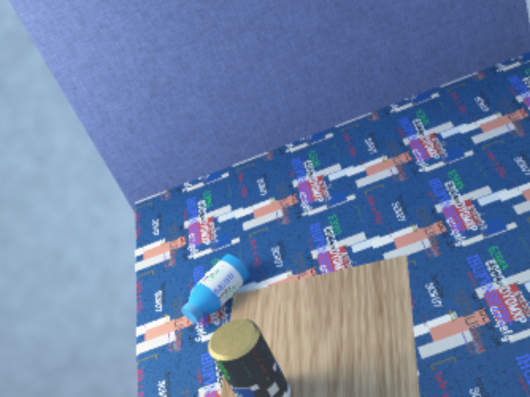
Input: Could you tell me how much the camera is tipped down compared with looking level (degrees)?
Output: 34
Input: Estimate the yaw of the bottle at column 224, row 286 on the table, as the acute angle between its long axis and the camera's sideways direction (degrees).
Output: 48
